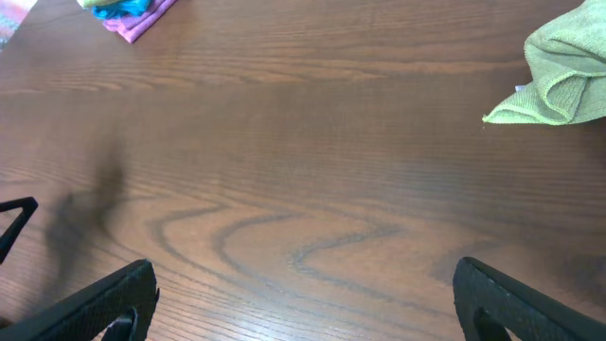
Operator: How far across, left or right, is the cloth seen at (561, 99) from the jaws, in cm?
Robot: From here, 23.0 centimeters right.
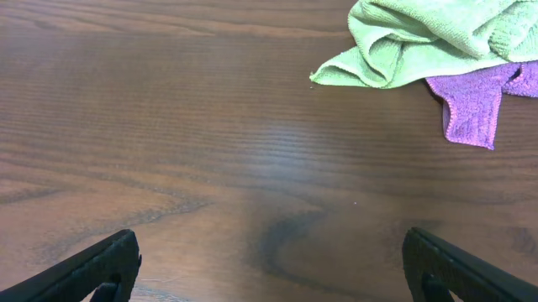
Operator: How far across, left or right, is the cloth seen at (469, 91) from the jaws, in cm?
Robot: From here, 15.6 centimeters right.
